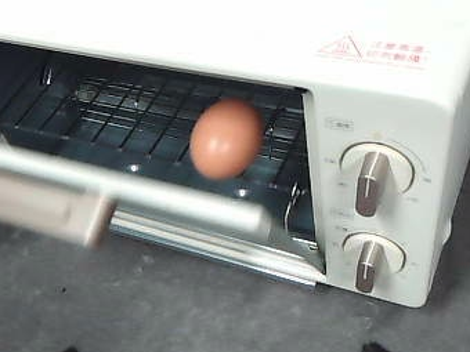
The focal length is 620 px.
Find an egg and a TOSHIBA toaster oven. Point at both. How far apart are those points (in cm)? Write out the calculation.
Egg: at (227, 134), depth ≈ 39.3 cm
TOSHIBA toaster oven: at (69, 32), depth ≈ 33.8 cm
Offset in the image plane ≈ 9.8 cm
Depth offset = 39.3 − 33.8 = 5.5 cm
Distance = √(offset in the image plane² + depth offset²) = √(9.8² + 5.5²) = 11.2 cm
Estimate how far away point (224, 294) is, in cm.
46.0
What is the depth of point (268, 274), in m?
0.44
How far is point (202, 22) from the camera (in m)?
0.32
